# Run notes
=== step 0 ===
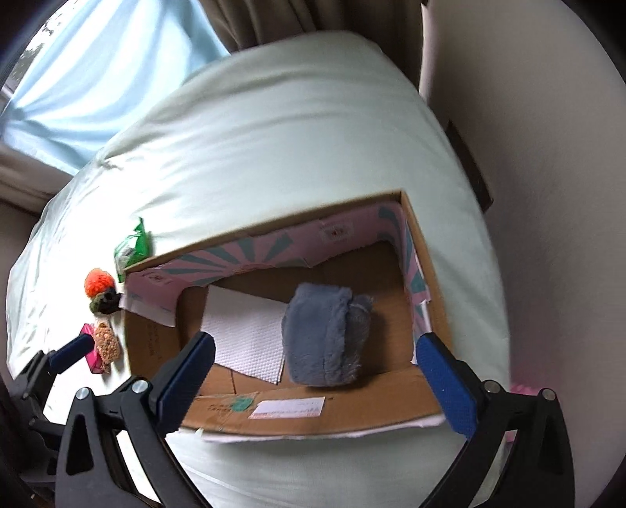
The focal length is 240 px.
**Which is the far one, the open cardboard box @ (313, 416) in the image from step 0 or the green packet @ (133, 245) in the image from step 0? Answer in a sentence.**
Measured from the camera, the farther of the open cardboard box @ (313, 416) in the image from step 0 and the green packet @ (133, 245) in the image from step 0 is the green packet.

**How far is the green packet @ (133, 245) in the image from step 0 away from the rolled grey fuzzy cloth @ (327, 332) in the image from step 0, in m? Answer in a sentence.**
A string stretched from the green packet @ (133, 245) in the image from step 0 to the rolled grey fuzzy cloth @ (327, 332) in the image from step 0 would measure 0.32 m.

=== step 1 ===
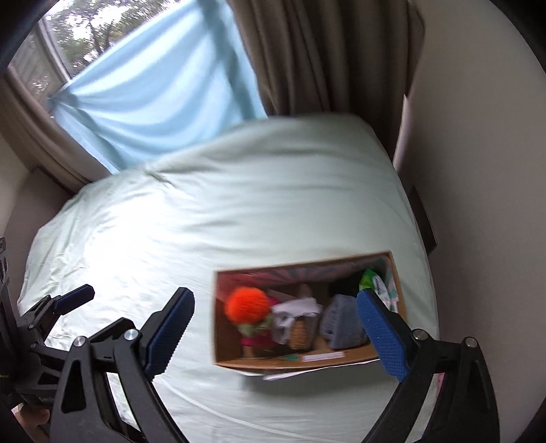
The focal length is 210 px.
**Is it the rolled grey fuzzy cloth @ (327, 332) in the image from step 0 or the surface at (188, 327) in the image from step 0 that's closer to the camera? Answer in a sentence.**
Weighing the rolled grey fuzzy cloth @ (327, 332) in the image from step 0 against the surface at (188, 327) in the image from step 0 for camera distance, the nearer is the rolled grey fuzzy cloth @ (327, 332) in the image from step 0.

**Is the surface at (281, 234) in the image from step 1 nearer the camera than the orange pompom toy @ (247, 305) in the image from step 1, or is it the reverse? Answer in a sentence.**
Of the surface at (281, 234) in the image from step 1 and the orange pompom toy @ (247, 305) in the image from step 1, the shallower in depth is the orange pompom toy @ (247, 305) in the image from step 1.

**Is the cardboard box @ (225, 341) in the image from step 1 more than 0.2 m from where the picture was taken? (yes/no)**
Yes.

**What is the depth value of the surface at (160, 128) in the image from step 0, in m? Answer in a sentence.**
From the lens, the surface at (160, 128) in the image from step 0 is about 0.39 m away.

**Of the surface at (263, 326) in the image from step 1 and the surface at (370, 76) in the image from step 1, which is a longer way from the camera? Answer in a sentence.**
Of the two, the surface at (263, 326) in the image from step 1 and the surface at (370, 76) in the image from step 1, the farther is the surface at (370, 76) in the image from step 1.

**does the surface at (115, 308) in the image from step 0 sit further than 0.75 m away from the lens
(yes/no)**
No.

